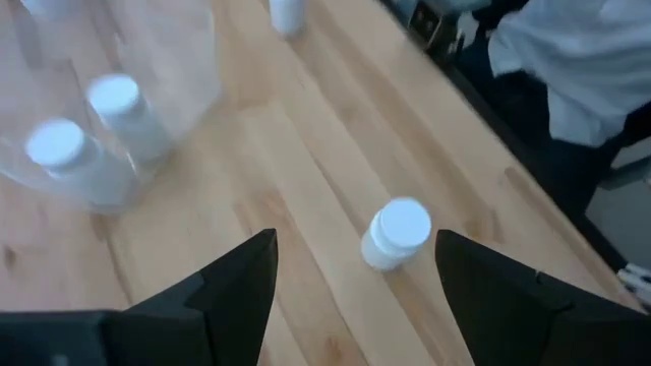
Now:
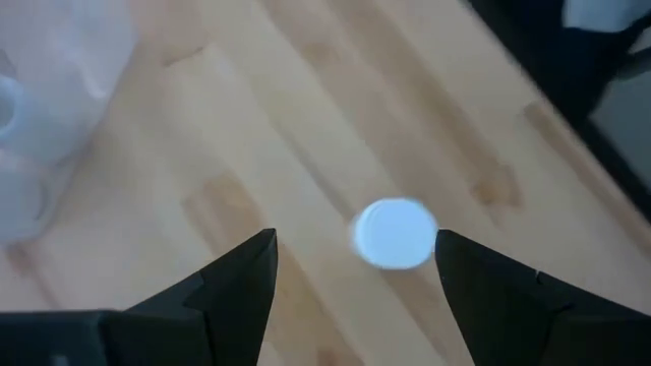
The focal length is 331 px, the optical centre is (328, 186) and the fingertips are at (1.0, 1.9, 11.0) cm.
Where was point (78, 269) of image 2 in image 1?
[143, 244]
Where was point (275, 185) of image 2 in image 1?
[307, 201]
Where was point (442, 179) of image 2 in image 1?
[440, 213]
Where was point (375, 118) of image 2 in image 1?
[389, 163]
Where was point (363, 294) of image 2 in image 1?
[369, 295]
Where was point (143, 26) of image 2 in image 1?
[229, 83]
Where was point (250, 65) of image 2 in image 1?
[300, 116]
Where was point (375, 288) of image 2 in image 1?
[379, 291]
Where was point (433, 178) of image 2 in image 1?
[433, 212]
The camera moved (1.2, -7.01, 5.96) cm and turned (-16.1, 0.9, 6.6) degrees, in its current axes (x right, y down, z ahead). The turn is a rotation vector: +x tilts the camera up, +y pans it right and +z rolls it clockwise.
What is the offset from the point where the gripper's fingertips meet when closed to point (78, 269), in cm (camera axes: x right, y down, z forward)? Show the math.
Same point in image 1: (143, 244)
Lens distortion: small
With the camera's turn undone = (143, 244) rotated by (16.1, -0.9, -6.6) degrees = (142, 172)
Disparity in y = 172 - 269 = -97 px
Pixels from centre = 172 - 186 = -14 px
Depth = (focal length * move down - pixels from centre * move ahead) / disparity = (331 * (-7.01) - (-14) * 5.96) / (-97) = (-2320.31 - (-83.44)) / (-97) = -2236.87 / (-97) = 23.1 cm
Right of the camera: about -17.7 cm
Down from the camera: about 5.9 cm
From the fingertips = (right, down, depth) - fingertips = (-17.7, 5.9, 23.1) - (1.0, 1.9, 11.0) = (-18.7, 4.0, 12.1) cm
Would the fingertips close on that exact spot? no
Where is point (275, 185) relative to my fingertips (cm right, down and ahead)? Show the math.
Same point in image 1: (307, 201)
Lens distortion: small
With the camera's turn undone = (307, 201) rotated by (16.1, -0.9, -6.6) degrees = (298, 109)
Disparity in y = 109 - 185 = -76 px
Pixels from centre = 109 - 186 = -77 px
Depth = (focal length * move down - pixels from centre * move ahead) / disparity = (331 * (-7.01) - (-77) * 5.96) / (-76) = (-2320.31 - (-458.92)) / (-76) = -1861.39 / (-76) = 24.5 cm
Right of the camera = (x - centre x) * depth / focal length = (275 - 328) * 24.5 / 331 = -3.9 cm
Down from the camera = (y - centre y) * depth / focal length = (185 - 186) * 24.5 / 331 = -0.1 cm
From the fingertips = (right, down, depth) - fingertips = (-3.9, -0.1, 24.5) - (1.0, 1.9, 11.0) = (-4.9, -2.0, 13.5) cm
Would the fingertips close on that exact spot? no
